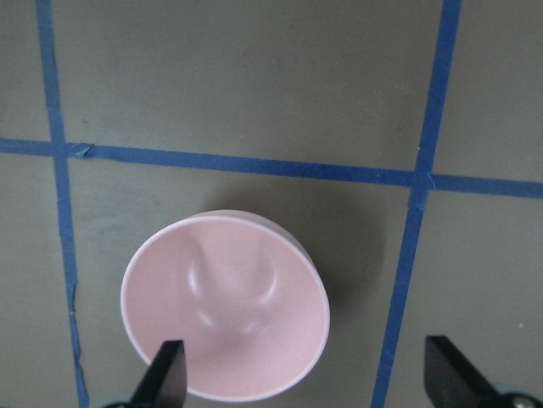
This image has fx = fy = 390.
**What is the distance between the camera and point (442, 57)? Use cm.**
22.0 cm

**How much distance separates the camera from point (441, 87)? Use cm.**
22.4 cm

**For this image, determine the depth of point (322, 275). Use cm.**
26.9 cm

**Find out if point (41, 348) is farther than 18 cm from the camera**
yes

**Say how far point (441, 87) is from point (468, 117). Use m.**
0.024 m

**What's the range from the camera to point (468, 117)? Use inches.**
9.0 in

